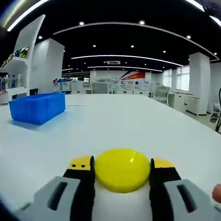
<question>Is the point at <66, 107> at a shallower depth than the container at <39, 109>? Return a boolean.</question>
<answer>false</answer>
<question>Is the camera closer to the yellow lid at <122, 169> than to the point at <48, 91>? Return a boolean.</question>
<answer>true</answer>
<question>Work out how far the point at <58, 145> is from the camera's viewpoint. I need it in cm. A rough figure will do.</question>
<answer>It's 15 centimeters away.</answer>
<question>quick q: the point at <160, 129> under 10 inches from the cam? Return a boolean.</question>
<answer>true</answer>
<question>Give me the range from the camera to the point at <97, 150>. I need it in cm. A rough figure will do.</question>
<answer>I'd say 15 centimeters.</answer>
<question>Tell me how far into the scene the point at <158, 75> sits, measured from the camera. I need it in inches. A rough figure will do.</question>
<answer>210 inches or so.</answer>
